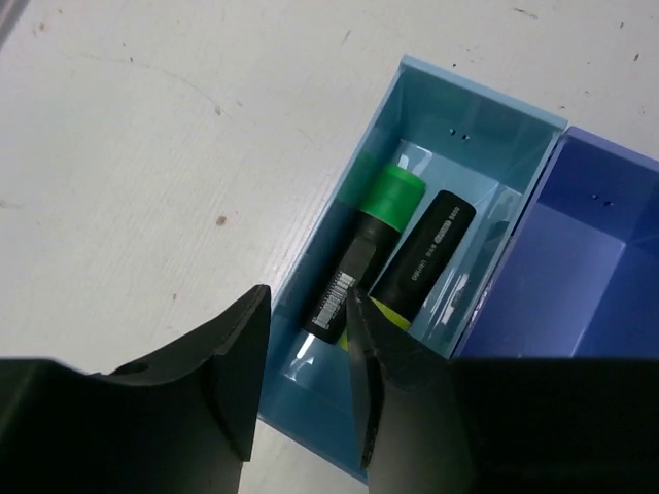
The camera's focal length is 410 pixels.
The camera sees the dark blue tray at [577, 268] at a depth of 221 mm.
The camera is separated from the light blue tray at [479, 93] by 169 mm.
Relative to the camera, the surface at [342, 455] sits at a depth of 166 mm.
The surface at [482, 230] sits 229 mm from the camera.
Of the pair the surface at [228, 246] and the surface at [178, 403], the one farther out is the surface at [228, 246].
